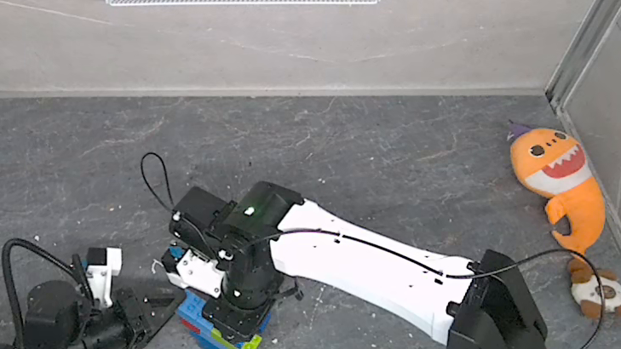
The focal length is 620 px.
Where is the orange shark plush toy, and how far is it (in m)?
(553, 163), 1.019 m
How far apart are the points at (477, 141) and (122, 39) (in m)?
0.695
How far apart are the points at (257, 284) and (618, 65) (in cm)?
80.4
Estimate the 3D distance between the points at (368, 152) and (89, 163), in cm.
51.3
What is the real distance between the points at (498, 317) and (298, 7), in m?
0.697
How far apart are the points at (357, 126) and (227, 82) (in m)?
0.273
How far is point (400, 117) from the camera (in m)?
1.205
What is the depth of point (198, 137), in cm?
116.9
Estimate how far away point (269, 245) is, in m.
0.597
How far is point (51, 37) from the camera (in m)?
1.168
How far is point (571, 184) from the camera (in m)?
1.019
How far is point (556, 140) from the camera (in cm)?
104.0
